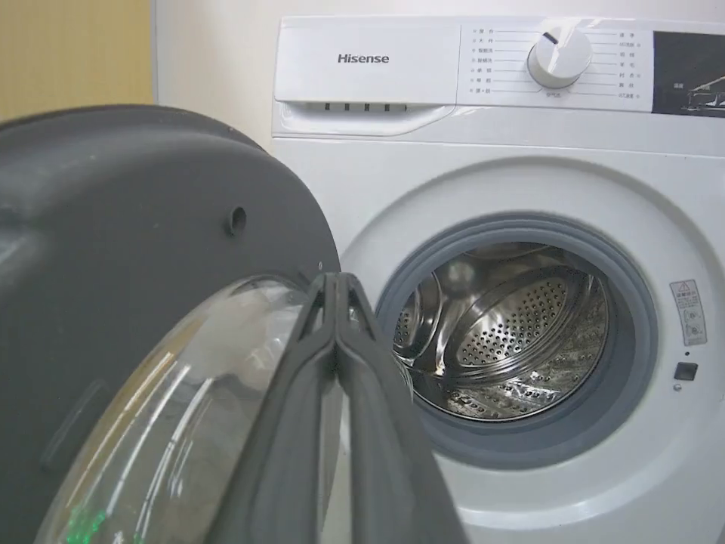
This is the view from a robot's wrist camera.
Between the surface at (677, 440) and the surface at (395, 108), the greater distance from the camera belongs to the surface at (677, 440).
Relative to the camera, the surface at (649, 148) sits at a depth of 0.373 m.
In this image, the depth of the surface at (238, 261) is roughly 0.198 m.
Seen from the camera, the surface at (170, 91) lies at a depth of 0.915 m.
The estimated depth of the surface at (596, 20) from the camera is 0.358 m.
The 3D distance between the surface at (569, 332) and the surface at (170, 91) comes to 1.093 m.
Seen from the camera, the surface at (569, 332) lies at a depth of 0.738 m.
